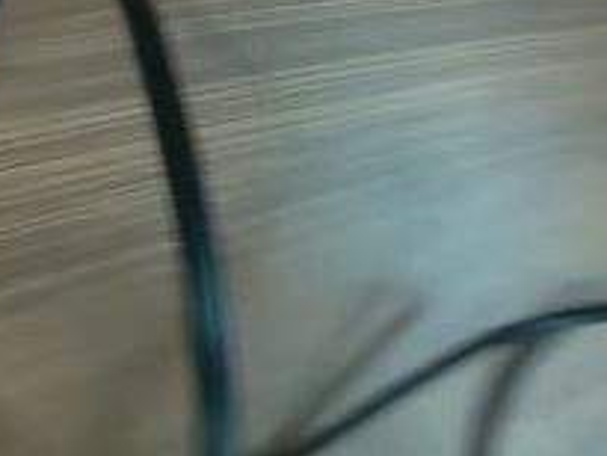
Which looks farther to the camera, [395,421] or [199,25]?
[395,421]

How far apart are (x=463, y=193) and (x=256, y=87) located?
0.088 m

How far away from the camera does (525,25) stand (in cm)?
34.7

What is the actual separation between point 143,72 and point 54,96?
0.026 m

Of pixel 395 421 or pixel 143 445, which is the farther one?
pixel 395 421

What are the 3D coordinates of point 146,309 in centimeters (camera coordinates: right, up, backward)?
(-4.4, -2.2, -27.5)

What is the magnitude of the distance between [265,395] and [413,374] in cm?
5.6

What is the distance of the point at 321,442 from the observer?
12.04 inches

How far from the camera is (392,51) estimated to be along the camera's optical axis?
31.6 cm

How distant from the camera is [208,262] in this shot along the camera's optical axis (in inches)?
11.15

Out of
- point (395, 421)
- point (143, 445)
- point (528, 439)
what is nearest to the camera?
point (143, 445)

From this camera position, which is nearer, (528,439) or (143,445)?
(143,445)

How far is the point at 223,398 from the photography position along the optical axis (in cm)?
28.3

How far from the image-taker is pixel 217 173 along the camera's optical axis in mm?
284

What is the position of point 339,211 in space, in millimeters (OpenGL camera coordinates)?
(12, 6, -307)

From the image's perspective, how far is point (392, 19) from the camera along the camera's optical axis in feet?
1.036

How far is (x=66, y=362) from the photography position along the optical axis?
26.3cm

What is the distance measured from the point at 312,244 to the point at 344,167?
2.7 centimetres

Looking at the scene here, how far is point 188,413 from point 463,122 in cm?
13.6

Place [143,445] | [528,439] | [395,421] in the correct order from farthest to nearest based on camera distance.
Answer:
[528,439]
[395,421]
[143,445]

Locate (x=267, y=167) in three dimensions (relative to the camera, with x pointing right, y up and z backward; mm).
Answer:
(-10, 19, -293)

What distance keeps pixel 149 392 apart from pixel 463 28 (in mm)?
163

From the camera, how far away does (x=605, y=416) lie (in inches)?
14.67
